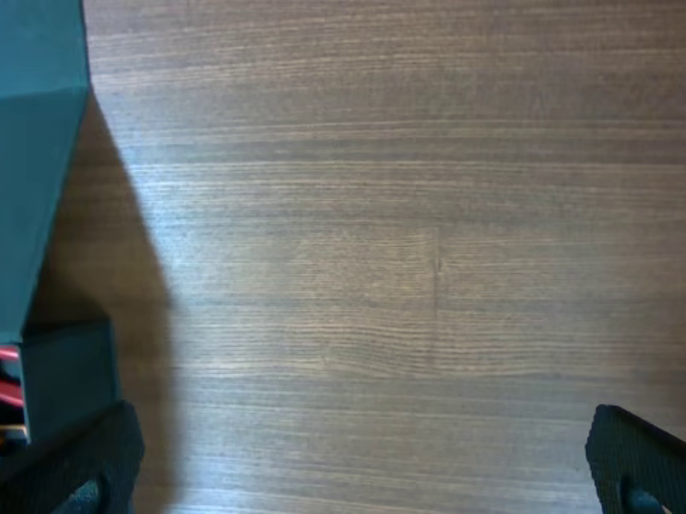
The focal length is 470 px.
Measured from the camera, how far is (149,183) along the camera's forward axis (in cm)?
33.4

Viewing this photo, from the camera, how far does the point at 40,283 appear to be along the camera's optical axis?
34.7 cm

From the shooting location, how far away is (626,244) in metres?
0.294

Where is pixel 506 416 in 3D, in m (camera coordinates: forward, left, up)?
(0.309, -0.112, -0.108)

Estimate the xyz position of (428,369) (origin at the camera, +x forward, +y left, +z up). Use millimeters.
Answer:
(314, -59, -77)

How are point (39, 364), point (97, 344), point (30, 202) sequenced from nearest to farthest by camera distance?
point (39, 364) < point (30, 202) < point (97, 344)

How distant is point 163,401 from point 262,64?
0.248 m

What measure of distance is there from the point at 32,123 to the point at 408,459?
350 mm

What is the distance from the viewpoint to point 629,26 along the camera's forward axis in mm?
288

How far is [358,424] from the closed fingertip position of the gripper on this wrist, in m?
0.242

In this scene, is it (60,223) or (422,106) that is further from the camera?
(60,223)

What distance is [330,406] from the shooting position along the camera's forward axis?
32.4 cm

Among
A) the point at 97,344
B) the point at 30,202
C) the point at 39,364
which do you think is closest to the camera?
the point at 39,364

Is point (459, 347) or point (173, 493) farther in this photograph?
point (173, 493)

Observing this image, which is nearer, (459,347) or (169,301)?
(459,347)

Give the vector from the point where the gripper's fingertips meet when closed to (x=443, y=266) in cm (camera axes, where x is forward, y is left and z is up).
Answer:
(21.5, -6.4, 2.8)

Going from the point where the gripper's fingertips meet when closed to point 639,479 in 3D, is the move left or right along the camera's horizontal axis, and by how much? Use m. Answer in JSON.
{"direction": "right", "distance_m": 0.046}

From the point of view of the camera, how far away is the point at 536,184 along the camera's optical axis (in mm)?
300

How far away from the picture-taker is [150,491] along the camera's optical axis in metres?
0.344

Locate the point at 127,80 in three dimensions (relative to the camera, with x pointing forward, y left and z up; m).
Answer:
(0.332, 0.151, 0.124)

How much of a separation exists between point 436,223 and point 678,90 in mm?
177

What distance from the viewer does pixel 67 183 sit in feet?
1.120

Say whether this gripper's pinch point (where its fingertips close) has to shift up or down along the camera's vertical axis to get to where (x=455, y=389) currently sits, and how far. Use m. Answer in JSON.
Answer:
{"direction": "down", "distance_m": 0.056}

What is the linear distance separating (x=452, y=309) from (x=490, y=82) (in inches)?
6.03

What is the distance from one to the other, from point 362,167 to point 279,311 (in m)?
0.115

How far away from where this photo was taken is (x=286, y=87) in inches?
12.52

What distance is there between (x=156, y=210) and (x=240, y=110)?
9.2 centimetres
